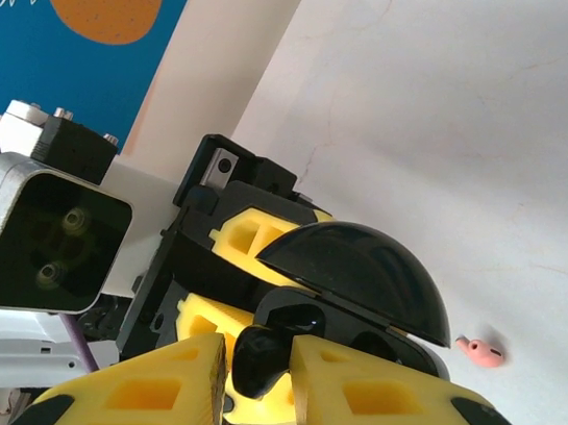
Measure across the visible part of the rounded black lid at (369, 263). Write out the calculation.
Physical span: about 1.9 cm
Opposite edges: (352, 303), (383, 233)
Span in the image = sqrt((383 - 352)^2 + (303 - 233)^2) = 77 px
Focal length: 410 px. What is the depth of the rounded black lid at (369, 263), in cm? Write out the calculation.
Distance = focal length * physical span / span in the image = 410 * 1.9 / 77 = 10.1 cm
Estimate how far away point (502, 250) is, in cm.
28.9
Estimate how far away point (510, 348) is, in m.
0.270
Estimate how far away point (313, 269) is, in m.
0.099
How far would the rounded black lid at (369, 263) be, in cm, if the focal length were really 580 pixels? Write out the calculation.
Distance = focal length * physical span / span in the image = 580 * 1.9 / 77 = 14.3 cm
